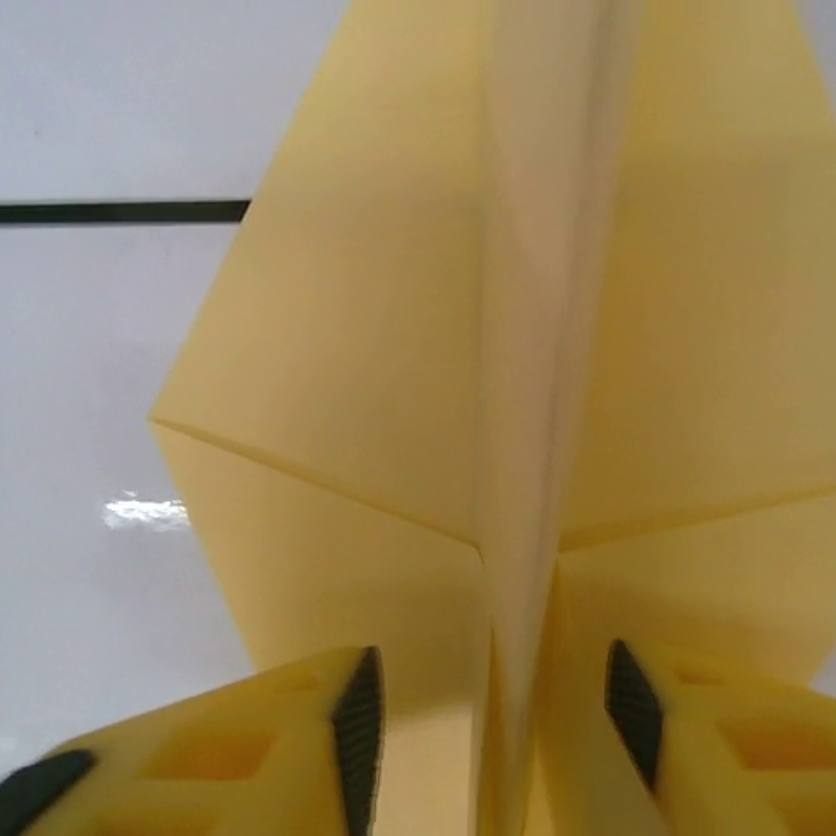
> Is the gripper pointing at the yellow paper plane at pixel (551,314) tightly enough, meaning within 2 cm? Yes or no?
No.
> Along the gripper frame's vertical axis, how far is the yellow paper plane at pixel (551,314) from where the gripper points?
Shift 40 mm up.
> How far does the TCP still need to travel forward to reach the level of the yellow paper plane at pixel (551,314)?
It's 34 mm.
